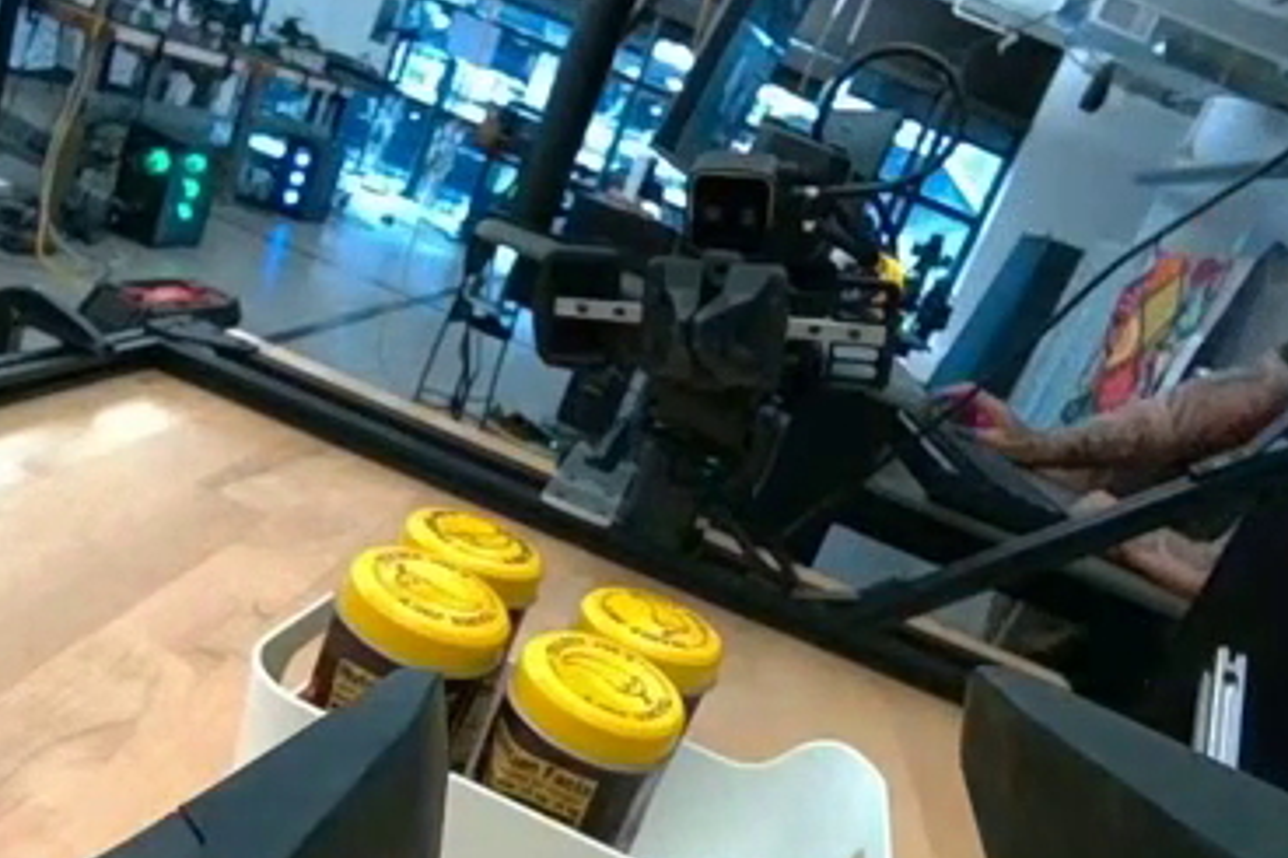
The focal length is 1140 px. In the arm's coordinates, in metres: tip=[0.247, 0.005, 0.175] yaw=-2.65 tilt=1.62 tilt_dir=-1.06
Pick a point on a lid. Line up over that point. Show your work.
Lid: pixel (596, 698)
Spot straight below the gripper: below the picture
Gap right in the picture: about 0.018 m
Gap up in the picture: about 0.173 m
Picture right, in the arm's axes = (cos(yaw), sin(yaw)) = (cos(-2.65), sin(-2.65)) = (-0.882, -0.472)
Picture up, in the arm's axes = (-sin(yaw), cos(yaw)) = (0.472, -0.882)
Move = gap right * picture right + gap up * picture up = 0.018 * (-0.882, -0.472) + 0.173 * (0.472, -0.882) = (0.066, -0.161) m
Target = tip + move = (0.247, 0.005) + (0.066, -0.161) = (0.313, -0.156) m
Distance to move = sqrt(0.066^2 + (-0.161)^2) = 0.174 m
Lined up before moving (within 0.02 m)? 0.174 >= 0.02, so no
